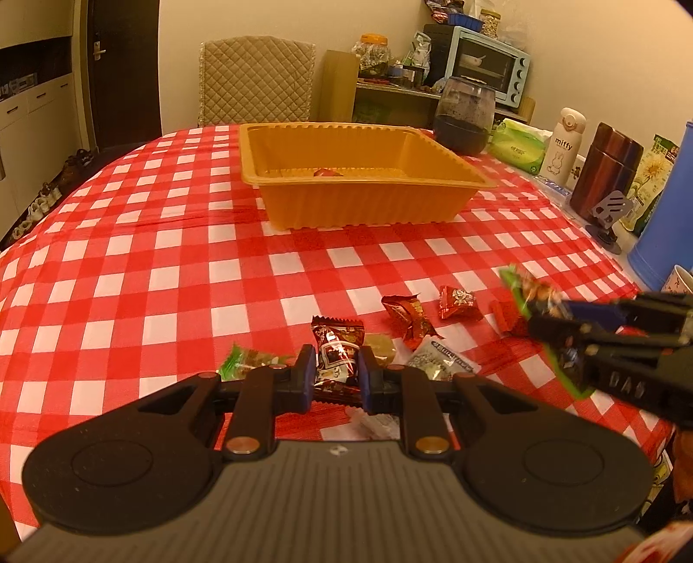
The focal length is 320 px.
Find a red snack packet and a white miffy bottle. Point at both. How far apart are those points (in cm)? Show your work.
Red snack packet: at (405, 311), depth ≈ 23.7 cm
White miffy bottle: at (564, 143), depth ≈ 50.5 cm
Gap in the image plane ≈ 51.0 cm
Depth gap = 50.5 − 23.7 = 26.8 cm
Distance = √(gap in the image plane² + depth gap²) = √(51.0² + 26.8²) = 57.6 cm
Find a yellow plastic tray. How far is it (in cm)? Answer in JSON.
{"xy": [374, 159], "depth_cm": 47.3}
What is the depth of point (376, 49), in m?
1.083
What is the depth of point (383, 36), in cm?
108.8
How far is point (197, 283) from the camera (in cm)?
25.5
